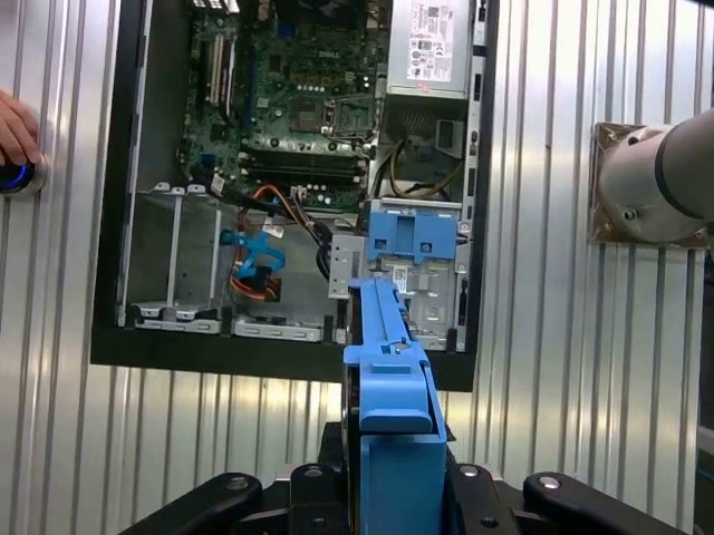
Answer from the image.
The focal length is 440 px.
* **depth at the open computer case at (x=291, y=350):** 16.1 inches
* **depth at the disk at (x=393, y=385):** 4.6 inches
* **depth at point (x=611, y=29):** 23.5 inches
* **depth at point (x=94, y=352):** 16.0 inches
* **depth at point (x=671, y=461):** 22.9 inches
* **depth at point (x=51, y=516):** 22.7 inches
